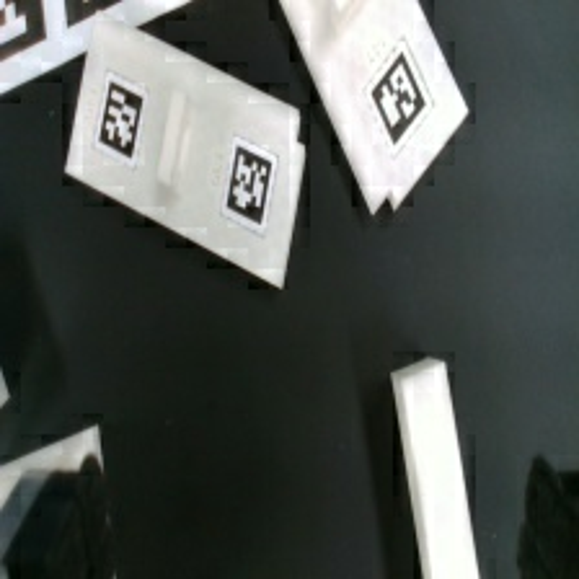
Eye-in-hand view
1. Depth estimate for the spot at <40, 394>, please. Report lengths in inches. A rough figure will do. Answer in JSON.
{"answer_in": 9}
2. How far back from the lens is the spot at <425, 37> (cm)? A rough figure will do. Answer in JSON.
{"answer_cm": 21}
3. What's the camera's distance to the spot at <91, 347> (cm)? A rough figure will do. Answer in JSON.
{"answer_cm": 23}
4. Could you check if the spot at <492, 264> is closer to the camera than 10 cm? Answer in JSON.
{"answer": false}
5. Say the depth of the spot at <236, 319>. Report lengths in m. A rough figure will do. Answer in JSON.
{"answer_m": 0.23}
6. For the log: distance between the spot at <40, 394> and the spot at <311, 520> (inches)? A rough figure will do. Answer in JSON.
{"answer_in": 6}
